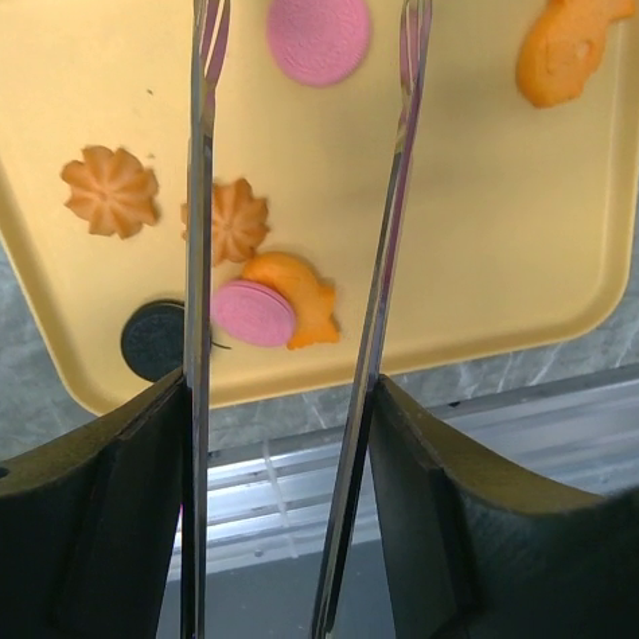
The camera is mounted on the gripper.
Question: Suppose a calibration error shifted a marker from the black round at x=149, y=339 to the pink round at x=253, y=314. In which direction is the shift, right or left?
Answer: right

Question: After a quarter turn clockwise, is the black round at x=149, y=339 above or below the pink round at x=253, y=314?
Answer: above

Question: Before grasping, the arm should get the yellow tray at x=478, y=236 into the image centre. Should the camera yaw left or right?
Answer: right

